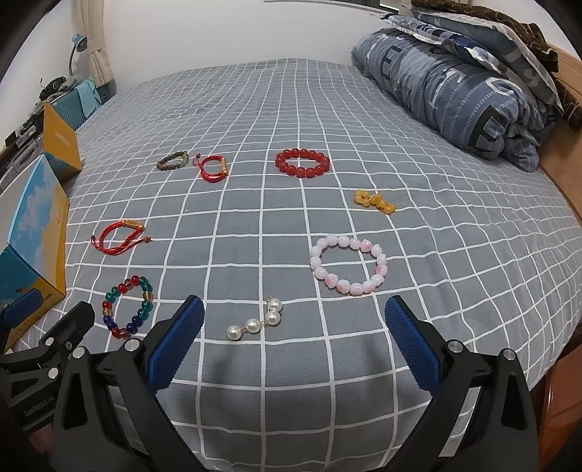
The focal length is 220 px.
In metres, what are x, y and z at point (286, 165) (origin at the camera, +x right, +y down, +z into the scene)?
(-0.015, -0.100, 0.305)

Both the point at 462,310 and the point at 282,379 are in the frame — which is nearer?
the point at 282,379

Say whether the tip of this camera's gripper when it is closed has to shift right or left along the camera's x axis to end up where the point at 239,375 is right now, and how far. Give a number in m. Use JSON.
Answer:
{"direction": "left", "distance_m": 0.043}

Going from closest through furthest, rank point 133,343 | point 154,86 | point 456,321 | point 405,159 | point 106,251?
point 133,343 < point 456,321 < point 106,251 < point 405,159 < point 154,86

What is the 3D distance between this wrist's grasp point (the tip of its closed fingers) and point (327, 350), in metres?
0.058

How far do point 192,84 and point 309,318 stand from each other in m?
1.056

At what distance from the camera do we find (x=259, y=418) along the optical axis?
116 millimetres

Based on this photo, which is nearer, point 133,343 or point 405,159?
point 133,343

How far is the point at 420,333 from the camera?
0.075 metres

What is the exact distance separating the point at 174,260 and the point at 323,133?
35.8 centimetres

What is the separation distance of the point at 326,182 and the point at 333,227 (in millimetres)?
81

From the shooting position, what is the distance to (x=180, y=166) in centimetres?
31.3

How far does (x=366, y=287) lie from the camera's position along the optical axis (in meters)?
0.186

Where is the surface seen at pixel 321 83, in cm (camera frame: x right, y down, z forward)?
(9.6, -60.5, 72.8)

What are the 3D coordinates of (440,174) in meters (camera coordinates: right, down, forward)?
(0.240, -0.105, 0.309)

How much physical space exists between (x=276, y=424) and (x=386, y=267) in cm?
16.4

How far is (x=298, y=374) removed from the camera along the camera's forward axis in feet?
0.455

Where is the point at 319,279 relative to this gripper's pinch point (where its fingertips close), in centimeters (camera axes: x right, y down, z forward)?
(1.9, 0.2, 6.9)

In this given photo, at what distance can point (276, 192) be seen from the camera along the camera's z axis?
27.1 centimetres

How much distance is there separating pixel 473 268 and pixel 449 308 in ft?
0.244

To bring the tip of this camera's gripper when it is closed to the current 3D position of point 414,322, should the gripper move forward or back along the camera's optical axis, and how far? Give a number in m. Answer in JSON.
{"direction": "back", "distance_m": 0.047}

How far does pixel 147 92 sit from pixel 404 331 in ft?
4.155

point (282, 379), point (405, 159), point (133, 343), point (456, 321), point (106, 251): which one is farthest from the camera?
point (405, 159)

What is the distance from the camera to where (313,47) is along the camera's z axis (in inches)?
33.07

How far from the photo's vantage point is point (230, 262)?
205mm

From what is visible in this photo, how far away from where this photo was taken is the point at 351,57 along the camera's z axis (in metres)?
0.878

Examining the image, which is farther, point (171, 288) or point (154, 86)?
point (154, 86)
